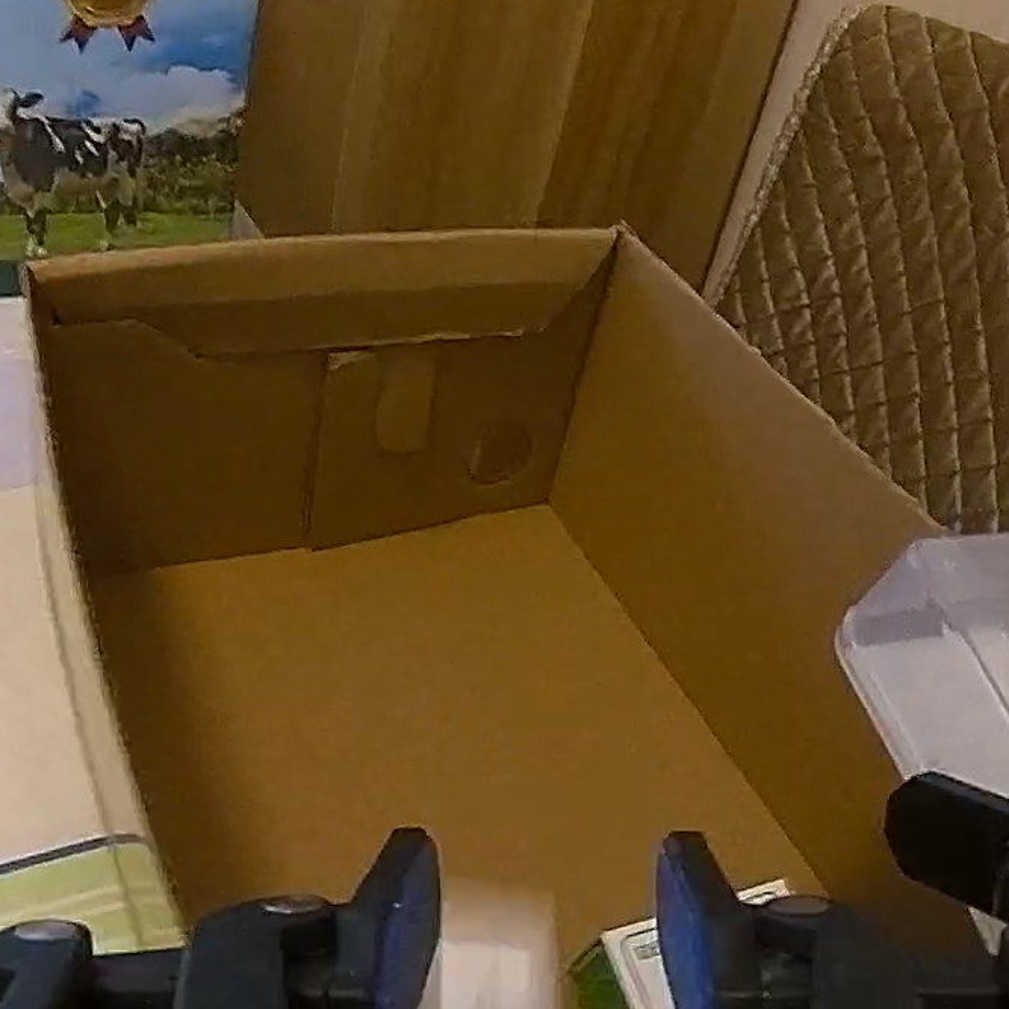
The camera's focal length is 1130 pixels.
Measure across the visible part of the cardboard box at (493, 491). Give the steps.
Physical size ≈ 21.3 cm
Edge pixels: (481, 233), (513, 884)
Size in pixels = √((513 - 481)² + (884 - 233)²) = 652 px
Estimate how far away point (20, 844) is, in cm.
30.4
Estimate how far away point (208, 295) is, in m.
0.33
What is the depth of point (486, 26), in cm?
70.0
